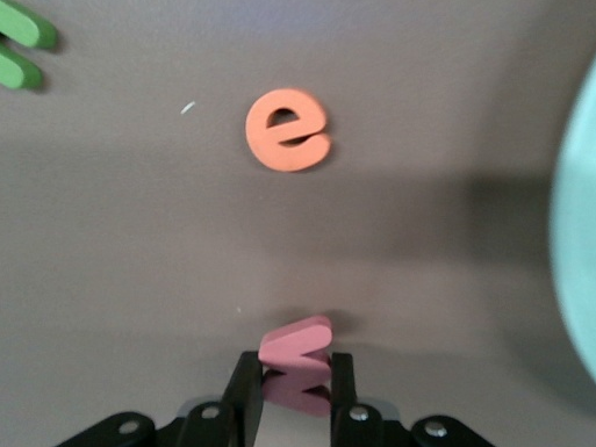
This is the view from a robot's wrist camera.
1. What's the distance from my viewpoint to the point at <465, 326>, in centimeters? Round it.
about 16 cm
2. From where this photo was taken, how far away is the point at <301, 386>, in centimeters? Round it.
about 15 cm
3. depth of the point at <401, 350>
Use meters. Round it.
about 0.17 m
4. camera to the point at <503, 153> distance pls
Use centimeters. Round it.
about 14 cm
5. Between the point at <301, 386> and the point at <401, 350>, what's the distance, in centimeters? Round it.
about 4 cm
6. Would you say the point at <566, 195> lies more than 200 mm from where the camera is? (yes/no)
no
